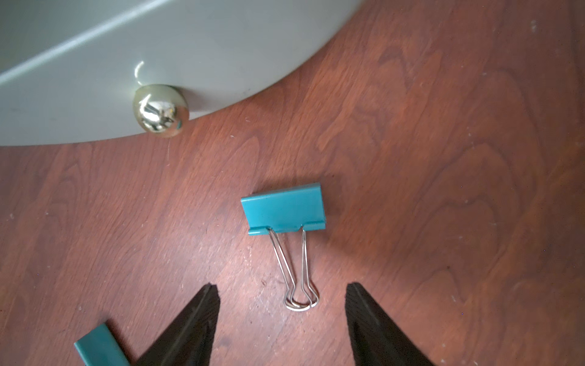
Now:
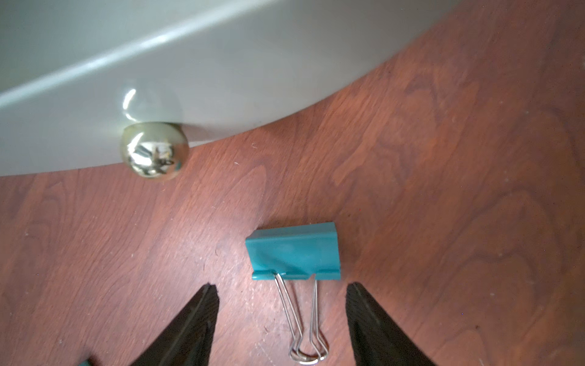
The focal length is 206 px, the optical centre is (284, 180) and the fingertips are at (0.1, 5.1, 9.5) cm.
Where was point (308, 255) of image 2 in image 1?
[297, 210]
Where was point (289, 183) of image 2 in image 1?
[279, 151]
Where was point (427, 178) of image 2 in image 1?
[400, 138]
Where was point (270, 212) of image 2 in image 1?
[263, 178]
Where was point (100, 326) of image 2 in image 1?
[115, 292]
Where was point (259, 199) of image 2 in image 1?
[253, 166]
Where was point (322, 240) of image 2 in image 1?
[309, 194]
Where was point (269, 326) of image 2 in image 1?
[266, 280]
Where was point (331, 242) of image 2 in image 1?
[316, 196]
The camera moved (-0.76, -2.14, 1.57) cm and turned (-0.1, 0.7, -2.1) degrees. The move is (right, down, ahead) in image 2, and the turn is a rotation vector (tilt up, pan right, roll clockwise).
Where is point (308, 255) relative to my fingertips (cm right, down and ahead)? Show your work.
In image 1: (297, 210)
Lens distortion: small
With the camera's turn undone = (297, 210) rotated by (0.1, -0.7, 2.1) degrees = (293, 210)
Disparity in y = 210 - 255 = -45 px
Pixels from centre = 210 - 180 = 30 px
Depth = (focal length * move down - pixels from centre * move ahead) / disparity = (206 * (-2.14) - 30 * 1.57) / (-45) = (-440.84 - 47.1) / (-45) = -487.94 / (-45) = 10.8 cm
Right of the camera ≈ 1.3 cm
Down from the camera ≈ 3.7 cm
From the fingertips = (right, down, depth) - fingertips = (1.3, 3.7, 10.8) - (0.1, 5.1, 9.5) = (1.2, -1.4, 1.3) cm
Between the fingers? no
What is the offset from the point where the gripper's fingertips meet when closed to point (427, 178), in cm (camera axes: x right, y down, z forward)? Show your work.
In image 1: (400, 138)
Lens distortion: small, but non-square pixels can throw off triangulation
Estimated depth ≈ 11.6 cm
Right of the camera = (x - centre x) * depth / focal length = (427 - 284) * 11.6 / 206 = 8.1 cm
Down from the camera = (y - centre y) * depth / focal length = (178 - 180) * 11.6 / 206 = -0.1 cm
From the fingertips = (right, down, depth) - fingertips = (8.1, -0.1, 11.6) - (0.1, 5.1, 9.5) = (8.0, -5.2, 2.1) cm
Between the fingers? no
